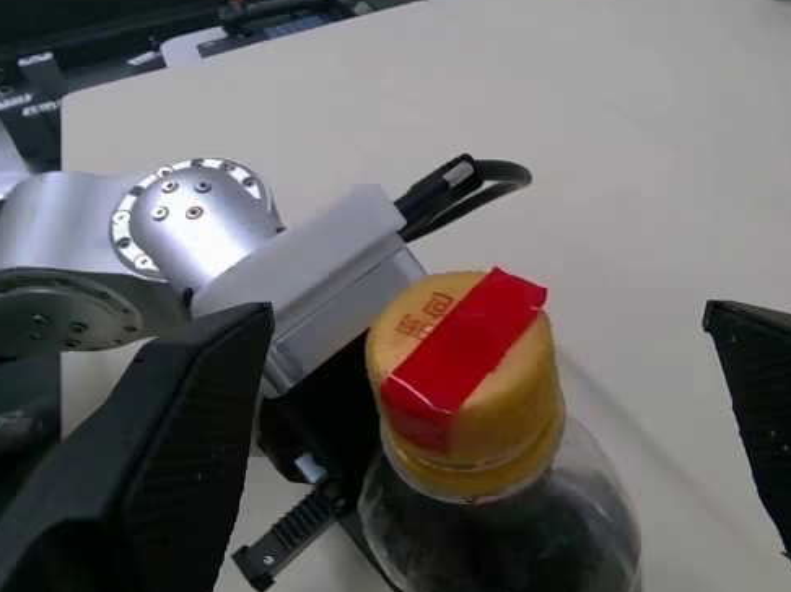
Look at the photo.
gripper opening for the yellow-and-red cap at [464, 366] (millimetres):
28
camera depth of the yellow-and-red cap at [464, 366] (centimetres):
10
